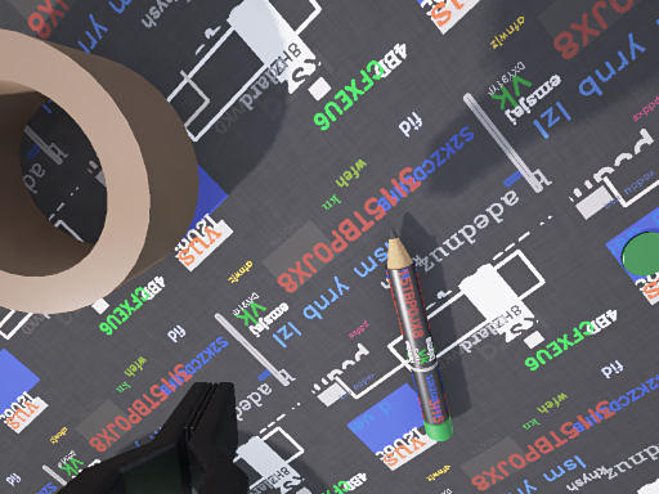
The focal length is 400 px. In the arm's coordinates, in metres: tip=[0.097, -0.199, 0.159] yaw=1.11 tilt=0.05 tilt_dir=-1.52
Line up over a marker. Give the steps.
Marker: pixel (417, 340)
Where the gripper would land: (270, 308)
Error right in the image: about 0.076 m
Error up in the image: about -0.009 m
Image right, in the arm's axes = (cos(yaw), sin(yaw)) = (cos(1.11), sin(1.11)) = (0.445, 0.896)
Image up, in the arm's axes = (-sin(yaw), cos(yaw)) = (-0.896, 0.445)
Move = error right * image right + error up * image up = 0.076 * (0.445, 0.896) + (-0.009) * (-0.896, 0.445) = (0.042, 0.064) m
New position = tip + move = (0.097, -0.199) + (0.042, 0.064) = (0.139, -0.135) m
Distance to move = sqrt(0.042^2 + 0.064^2) = 0.077 m
Already lined up (within 0.02 m)? 0.077 >= 0.02, so no
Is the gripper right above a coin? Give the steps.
Coin: pixel (641, 254)
Where the gripper would land: (270, 308)
Error right in the image: about 0.181 m
Error up in the image: about 0.033 m
Image right, in the arm's axes = (cos(yaw), sin(yaw)) = (cos(1.11), sin(1.11)) = (0.445, 0.896)
Image up, in the arm's axes = (-sin(yaw), cos(yaw)) = (-0.896, 0.445)
Move = error right * image right + error up * image up = 0.181 * (0.445, 0.896) + 0.033 * (-0.896, 0.445) = (0.051, 0.177) m
New position = tip + move = (0.097, -0.199) + (0.051, 0.177) = (0.148, -0.022) m
Distance to move = sqrt(0.051^2 + 0.177^2) = 0.184 m
Lined up (within 0.02 m)? 0.184 >= 0.02, so no
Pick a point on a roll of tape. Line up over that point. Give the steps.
Roll of tape: pixel (130, 161)
Where the gripper would land: (270, 308)
Error right in the image: about -0.038 m
Error up in the image: about 0.081 m
Image right, in the arm's axes = (cos(yaw), sin(yaw)) = (cos(1.11), sin(1.11)) = (0.445, 0.896)
Image up, in the arm's axes = (-sin(yaw), cos(yaw)) = (-0.896, 0.445)
Move = error right * image right + error up * image up = -0.038 * (0.445, 0.896) + 0.081 * (-0.896, 0.445) = (-0.089, 0.002) m
New position = tip + move = (0.097, -0.199) + (-0.089, 0.002) = (0.008, -0.197) m
Distance to move = sqrt((-0.089)^2 + 0.002^2) = 0.089 m
Already lined up (within 0.02 m)? 0.089 >= 0.02, so no
